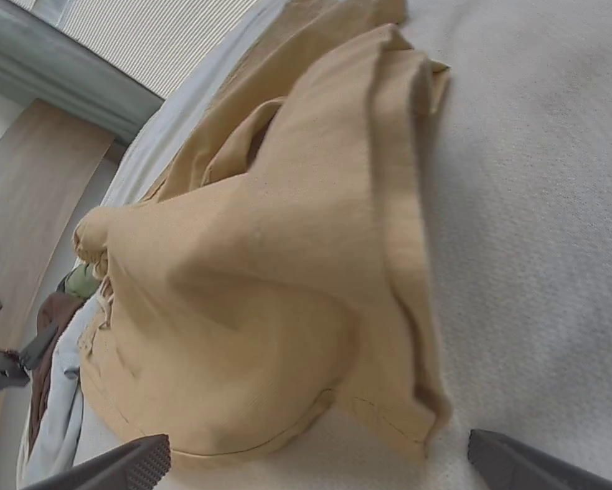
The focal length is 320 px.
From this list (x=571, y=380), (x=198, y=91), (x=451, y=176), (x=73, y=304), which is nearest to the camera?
(x=571, y=380)

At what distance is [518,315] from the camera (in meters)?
0.074

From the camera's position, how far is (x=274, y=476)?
105mm

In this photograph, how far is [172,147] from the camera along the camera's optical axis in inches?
20.90

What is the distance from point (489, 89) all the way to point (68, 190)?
4.464ft

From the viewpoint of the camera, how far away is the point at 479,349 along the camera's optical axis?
0.256 ft

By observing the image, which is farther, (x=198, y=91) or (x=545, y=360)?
(x=198, y=91)

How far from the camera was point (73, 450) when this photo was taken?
1.025 feet

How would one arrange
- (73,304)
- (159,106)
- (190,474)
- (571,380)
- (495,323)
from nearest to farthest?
(571,380) < (495,323) < (190,474) < (73,304) < (159,106)

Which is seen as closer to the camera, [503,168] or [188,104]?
[503,168]

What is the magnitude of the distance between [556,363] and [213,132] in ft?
0.791

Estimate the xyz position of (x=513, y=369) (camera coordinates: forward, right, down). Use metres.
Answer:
(0.069, 0.053, 0.031)

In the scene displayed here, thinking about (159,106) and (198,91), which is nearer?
(198,91)

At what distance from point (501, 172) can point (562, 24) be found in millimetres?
81

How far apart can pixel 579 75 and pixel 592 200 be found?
5.2 cm

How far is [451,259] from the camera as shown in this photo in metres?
0.096

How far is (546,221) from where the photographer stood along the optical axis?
0.078 m

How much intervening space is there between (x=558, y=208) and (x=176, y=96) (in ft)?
3.475

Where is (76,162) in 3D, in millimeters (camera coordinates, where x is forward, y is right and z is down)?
(1124, -912, -347)

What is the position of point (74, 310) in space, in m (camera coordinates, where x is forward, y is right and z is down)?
(0.442, -0.370, 0.096)

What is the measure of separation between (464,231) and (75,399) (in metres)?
0.504

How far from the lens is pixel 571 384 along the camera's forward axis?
57 mm

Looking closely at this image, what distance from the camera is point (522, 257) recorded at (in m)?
0.080
